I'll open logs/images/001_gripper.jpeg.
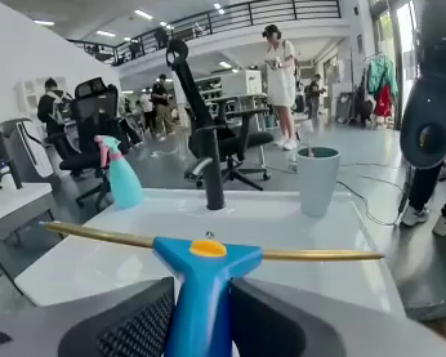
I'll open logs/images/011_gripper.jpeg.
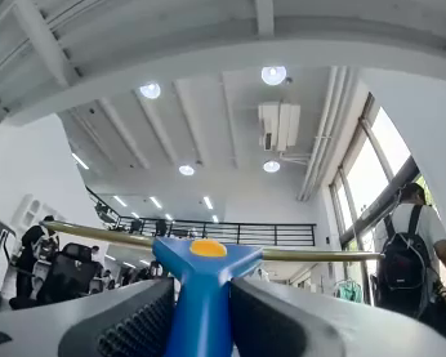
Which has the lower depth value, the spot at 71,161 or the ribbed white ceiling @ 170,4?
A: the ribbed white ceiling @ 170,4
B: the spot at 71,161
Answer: A: the ribbed white ceiling @ 170,4
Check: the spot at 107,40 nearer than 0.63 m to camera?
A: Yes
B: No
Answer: B: No
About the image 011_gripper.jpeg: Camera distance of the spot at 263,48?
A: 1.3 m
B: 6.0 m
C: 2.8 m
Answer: A: 1.3 m
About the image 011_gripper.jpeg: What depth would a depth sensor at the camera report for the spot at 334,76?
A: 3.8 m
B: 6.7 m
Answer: A: 3.8 m
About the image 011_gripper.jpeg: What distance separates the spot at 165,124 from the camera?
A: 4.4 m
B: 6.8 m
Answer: B: 6.8 m
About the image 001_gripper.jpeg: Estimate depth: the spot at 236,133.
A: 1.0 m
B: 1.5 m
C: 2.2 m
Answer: B: 1.5 m
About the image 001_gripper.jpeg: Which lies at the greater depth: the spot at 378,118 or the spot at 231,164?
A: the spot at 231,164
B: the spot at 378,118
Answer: B: the spot at 378,118
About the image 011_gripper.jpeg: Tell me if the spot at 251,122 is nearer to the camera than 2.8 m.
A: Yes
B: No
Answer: B: No
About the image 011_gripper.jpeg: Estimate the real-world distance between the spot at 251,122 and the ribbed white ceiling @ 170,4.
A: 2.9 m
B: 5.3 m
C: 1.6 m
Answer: B: 5.3 m
